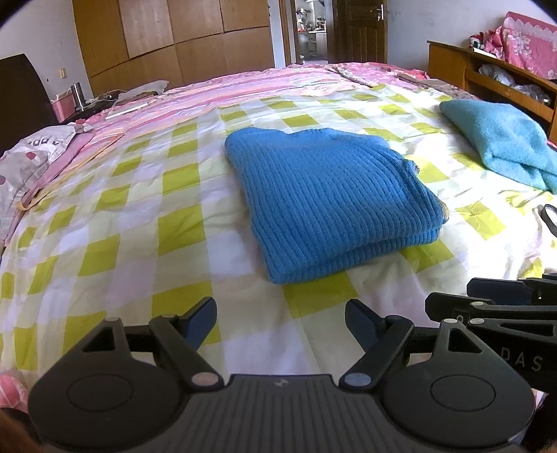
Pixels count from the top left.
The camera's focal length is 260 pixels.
Range to the pink striped bedcover located at (244,87)? Reply in plain English.
Answer:
The pink striped bedcover located at (244,87) has a depth from the camera of 78.0 cm.
Range to the bright blue ribbed knit sweater located at (327,199)? Reply in plain English.
Answer:
The depth of the bright blue ribbed knit sweater located at (327,199) is 20.4 cm.
Tell me the distance from the viewpoint to the point at (134,163). Reply in plain English.
Answer:
In camera coordinates, the point at (134,163) has a depth of 40.4 cm.
Which is the more faraway one, the point at (448,277) or the point at (390,339)? Reply in plain English.
Answer:
Comparing the point at (448,277) with the point at (390,339), the object at greater depth is the point at (448,277).
Tell me if the wooden wardrobe located at (174,38) is nearer to the camera than 100 cm.
Answer:
No.
What's the distance to the point at (473,170) from the camera position? Reply in plain English.
Answer:
Measured from the camera, the point at (473,170) is 30.8 cm away.
